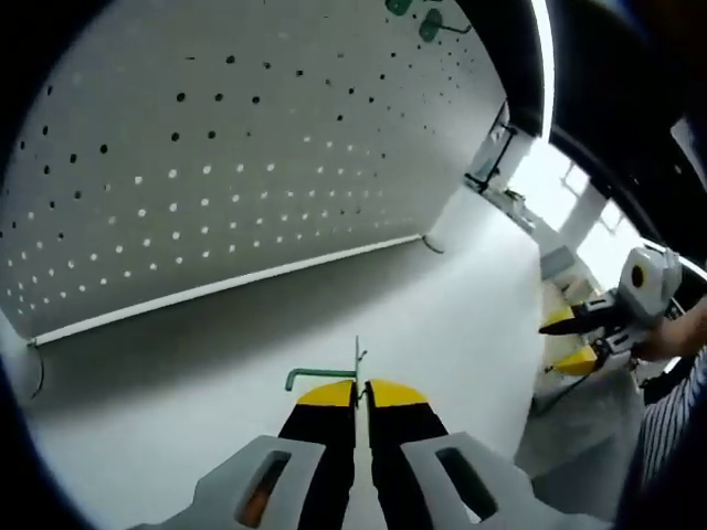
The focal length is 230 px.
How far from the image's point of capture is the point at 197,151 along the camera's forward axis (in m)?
0.113

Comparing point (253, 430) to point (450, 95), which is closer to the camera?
point (253, 430)

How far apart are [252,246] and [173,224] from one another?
84 mm

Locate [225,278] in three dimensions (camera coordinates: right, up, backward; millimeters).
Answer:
(-132, -9, -212)

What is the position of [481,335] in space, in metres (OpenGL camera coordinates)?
(0.196, -0.102, -0.323)

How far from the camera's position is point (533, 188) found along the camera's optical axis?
3599mm

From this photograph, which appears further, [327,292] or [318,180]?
[327,292]

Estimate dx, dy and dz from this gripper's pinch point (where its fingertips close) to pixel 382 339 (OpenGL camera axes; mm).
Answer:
(31, -26, -127)

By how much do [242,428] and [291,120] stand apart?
23.3 centimetres

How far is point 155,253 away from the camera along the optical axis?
13.5cm

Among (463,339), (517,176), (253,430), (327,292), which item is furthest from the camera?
(517,176)

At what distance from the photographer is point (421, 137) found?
0.825 feet

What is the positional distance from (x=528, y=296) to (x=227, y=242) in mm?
703

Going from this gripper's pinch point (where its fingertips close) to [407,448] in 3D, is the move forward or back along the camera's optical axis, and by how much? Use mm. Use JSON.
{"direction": "back", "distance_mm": 74}

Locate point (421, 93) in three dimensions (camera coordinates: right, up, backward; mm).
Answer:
(70, 190, -193)

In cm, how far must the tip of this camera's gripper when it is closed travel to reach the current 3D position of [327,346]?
10.2

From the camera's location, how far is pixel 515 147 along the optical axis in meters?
3.698

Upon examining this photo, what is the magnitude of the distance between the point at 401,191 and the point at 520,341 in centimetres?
35.5

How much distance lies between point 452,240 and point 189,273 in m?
0.569

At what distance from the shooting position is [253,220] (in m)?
0.189

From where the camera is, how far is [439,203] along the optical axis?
431mm

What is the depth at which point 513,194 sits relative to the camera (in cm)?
305.2

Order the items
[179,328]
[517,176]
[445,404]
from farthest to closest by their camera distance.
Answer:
[517,176] → [445,404] → [179,328]

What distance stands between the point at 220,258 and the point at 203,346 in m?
0.081

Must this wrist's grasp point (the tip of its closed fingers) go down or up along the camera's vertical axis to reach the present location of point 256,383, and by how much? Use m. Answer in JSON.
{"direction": "down", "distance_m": 0.043}

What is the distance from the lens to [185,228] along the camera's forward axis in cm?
14.4

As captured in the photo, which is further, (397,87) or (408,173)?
(408,173)
